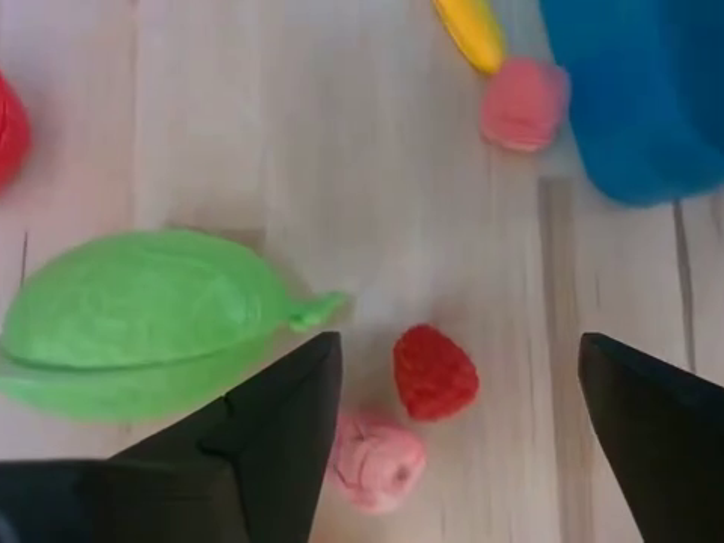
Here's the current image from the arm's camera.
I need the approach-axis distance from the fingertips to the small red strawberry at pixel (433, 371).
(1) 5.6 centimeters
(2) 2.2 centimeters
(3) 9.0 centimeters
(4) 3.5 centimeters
2
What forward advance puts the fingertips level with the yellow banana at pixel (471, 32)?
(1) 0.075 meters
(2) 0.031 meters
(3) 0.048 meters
1
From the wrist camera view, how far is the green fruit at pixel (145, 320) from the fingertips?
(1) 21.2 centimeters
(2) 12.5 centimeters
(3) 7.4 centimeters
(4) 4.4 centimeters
3
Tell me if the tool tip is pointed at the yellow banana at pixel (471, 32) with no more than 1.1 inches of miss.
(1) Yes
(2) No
2
